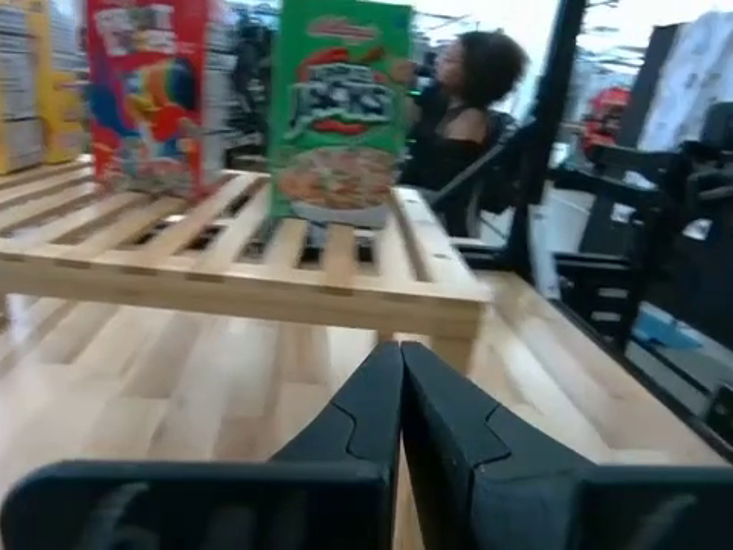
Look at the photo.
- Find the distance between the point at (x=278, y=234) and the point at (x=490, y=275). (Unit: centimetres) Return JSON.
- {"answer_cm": 57.4}
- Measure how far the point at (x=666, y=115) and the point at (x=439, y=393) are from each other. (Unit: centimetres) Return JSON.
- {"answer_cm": 360.1}
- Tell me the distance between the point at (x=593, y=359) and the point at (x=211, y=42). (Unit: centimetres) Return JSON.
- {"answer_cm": 49.0}
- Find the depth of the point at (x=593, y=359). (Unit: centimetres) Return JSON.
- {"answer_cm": 55.1}
